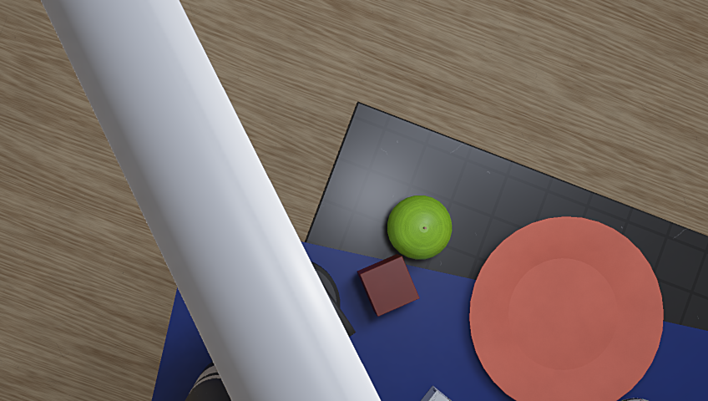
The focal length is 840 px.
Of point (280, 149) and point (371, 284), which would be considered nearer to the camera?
point (371, 284)

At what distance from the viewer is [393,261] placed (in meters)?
0.876

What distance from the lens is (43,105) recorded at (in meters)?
1.761

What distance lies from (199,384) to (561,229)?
1.379 ft

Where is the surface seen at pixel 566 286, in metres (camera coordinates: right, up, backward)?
(0.235, -0.096, -0.932)

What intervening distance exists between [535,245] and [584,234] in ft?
0.180

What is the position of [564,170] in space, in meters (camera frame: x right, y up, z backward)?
(0.459, 0.066, -1.833)

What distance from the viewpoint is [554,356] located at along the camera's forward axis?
93.0 centimetres

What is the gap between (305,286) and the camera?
33.6 centimetres

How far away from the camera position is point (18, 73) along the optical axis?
5.768ft

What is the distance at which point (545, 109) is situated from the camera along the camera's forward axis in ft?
6.013

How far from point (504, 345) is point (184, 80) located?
0.657 metres

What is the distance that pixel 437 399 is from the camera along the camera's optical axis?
895 millimetres

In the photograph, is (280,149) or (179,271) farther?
(280,149)

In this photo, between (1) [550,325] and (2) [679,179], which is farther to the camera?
(2) [679,179]

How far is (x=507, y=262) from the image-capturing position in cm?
91.9

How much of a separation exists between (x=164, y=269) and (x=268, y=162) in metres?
0.313
